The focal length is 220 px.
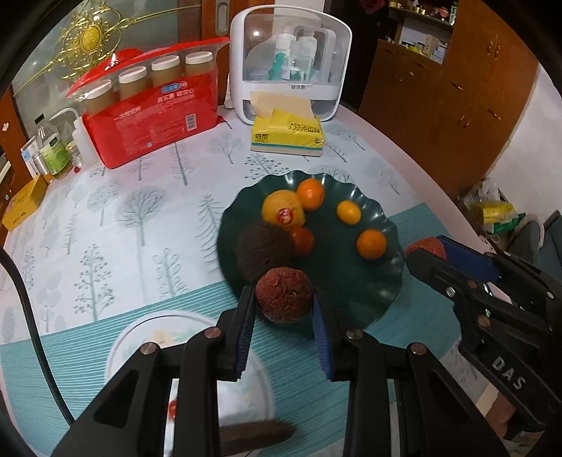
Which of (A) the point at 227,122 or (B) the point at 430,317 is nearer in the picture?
(B) the point at 430,317

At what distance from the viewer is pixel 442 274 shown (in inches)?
3.62

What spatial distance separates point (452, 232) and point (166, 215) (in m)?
0.50

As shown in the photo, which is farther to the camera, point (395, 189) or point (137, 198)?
point (395, 189)

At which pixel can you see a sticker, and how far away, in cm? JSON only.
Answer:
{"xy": [282, 210], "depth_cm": 24.4}

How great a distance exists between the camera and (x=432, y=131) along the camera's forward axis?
4.012ft

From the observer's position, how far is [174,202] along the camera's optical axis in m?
0.30

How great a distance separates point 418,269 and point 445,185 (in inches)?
69.53

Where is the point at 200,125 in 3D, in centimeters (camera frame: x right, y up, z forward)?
(-17.3, 24.6, 40.2)

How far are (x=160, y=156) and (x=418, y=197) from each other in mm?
525

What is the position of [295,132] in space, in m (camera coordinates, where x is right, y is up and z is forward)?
(0.029, 0.188, 0.350)

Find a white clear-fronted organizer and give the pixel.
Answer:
[291,66]

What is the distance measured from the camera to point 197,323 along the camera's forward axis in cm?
21.2

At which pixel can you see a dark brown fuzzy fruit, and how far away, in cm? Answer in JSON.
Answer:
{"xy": [263, 251], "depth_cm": 20.6}

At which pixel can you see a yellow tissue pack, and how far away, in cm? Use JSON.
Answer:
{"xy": [288, 133], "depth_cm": 35.1}

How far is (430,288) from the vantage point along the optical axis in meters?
0.26

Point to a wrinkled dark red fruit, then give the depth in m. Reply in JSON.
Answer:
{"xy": [284, 299], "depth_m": 0.102}

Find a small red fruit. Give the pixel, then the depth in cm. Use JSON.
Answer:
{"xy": [301, 241], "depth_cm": 24.3}

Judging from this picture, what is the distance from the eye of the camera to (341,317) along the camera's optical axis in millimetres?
90

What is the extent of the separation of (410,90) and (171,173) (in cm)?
188.5

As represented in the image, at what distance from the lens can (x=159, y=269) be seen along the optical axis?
241mm

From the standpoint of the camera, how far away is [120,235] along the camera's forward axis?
10.29 inches

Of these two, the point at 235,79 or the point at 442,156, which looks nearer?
the point at 235,79
